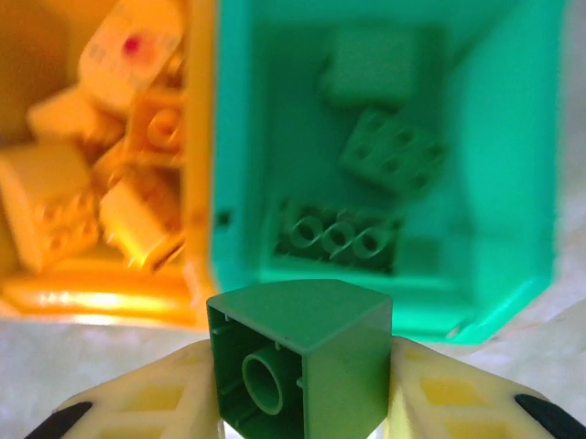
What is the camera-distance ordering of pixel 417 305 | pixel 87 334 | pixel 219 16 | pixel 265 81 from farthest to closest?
pixel 87 334 > pixel 265 81 > pixel 417 305 > pixel 219 16

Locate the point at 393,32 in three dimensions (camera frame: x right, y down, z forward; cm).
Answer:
(4.7, -9.0, 16.9)

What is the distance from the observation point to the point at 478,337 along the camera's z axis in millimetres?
162

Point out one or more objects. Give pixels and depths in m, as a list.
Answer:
- green bin (540, 137): 0.121 m

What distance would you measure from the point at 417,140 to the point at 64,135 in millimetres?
176

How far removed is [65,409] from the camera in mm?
62

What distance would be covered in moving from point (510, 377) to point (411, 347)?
6.36 inches

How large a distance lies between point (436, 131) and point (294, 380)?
16.8 cm

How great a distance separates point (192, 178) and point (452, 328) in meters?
0.131

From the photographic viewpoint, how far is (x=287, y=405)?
0.074 metres

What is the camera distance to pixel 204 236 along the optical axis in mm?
127

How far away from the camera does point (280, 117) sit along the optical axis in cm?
20.0

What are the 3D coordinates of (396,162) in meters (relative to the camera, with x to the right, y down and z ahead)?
(0.051, -0.029, 0.178)

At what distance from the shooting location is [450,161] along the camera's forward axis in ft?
0.623

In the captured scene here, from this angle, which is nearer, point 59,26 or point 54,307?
point 54,307

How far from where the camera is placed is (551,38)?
0.396 ft

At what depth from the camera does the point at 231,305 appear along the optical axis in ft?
0.258

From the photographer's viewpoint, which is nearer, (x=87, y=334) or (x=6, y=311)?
(x=6, y=311)
